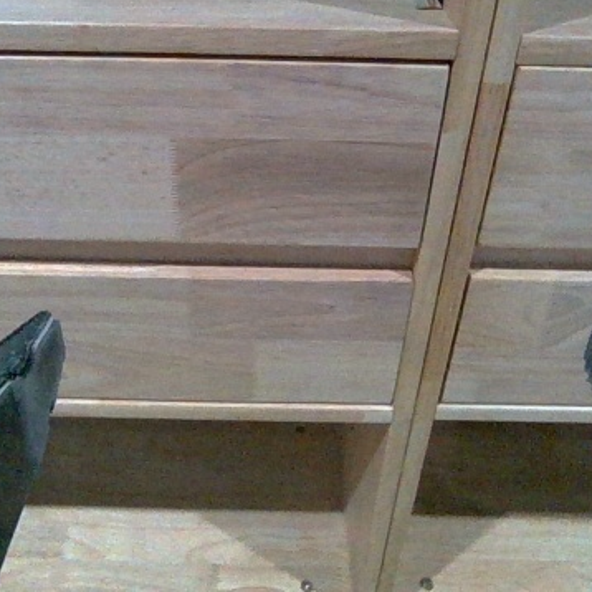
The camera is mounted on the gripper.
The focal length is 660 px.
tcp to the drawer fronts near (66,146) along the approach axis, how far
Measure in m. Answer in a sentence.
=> Counting only the direction the gripper points, the drawer fronts near (66,146) is ahead of the jaw tips by 0.299 metres.
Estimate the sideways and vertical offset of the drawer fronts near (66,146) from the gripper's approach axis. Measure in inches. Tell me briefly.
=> It's 5.2 inches to the left and 4.2 inches down.
